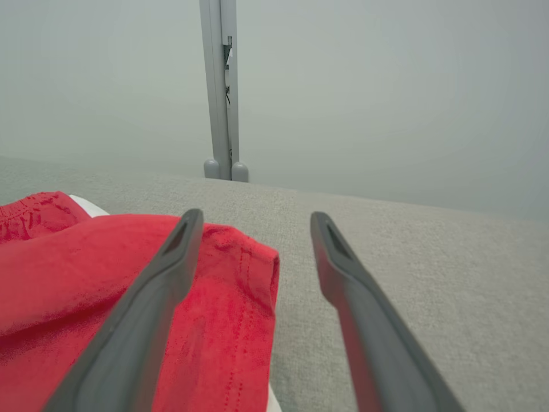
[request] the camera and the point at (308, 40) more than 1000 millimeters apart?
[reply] No
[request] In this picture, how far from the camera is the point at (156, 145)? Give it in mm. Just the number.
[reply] 665
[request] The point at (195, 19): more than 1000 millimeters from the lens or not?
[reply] No
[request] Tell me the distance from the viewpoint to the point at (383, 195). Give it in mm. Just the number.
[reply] 625
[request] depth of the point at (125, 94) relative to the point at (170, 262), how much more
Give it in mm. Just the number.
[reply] 523
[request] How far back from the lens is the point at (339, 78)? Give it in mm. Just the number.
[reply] 510
